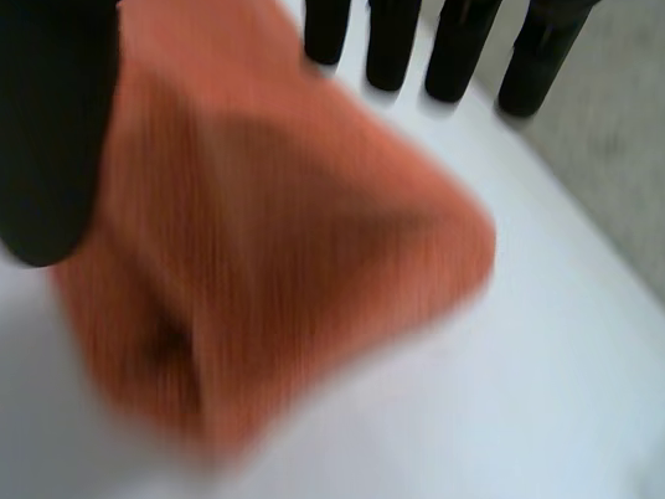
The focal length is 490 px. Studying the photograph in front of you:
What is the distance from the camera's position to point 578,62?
59.8cm

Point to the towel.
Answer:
(290, 247)

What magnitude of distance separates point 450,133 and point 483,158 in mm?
44

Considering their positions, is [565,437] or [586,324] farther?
[586,324]

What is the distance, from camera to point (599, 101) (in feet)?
1.95

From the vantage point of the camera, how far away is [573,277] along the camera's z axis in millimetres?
431

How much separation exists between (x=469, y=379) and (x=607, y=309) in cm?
26.5

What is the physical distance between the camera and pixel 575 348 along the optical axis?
342mm

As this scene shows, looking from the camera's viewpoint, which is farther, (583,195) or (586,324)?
(583,195)

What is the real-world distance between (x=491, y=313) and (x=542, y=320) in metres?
0.06

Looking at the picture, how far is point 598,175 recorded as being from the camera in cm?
60.8

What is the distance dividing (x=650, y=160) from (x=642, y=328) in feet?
0.71

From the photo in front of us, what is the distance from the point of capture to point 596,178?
2.004 ft

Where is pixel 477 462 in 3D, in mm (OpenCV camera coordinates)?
(60, 88, 209)

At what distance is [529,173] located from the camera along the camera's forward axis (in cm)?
55.5

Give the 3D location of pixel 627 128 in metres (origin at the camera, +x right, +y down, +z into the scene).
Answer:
(0.347, -0.143, 0.582)

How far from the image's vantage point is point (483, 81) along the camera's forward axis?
667 millimetres

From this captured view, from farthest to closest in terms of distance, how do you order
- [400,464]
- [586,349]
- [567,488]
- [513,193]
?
[513,193] > [586,349] > [567,488] > [400,464]
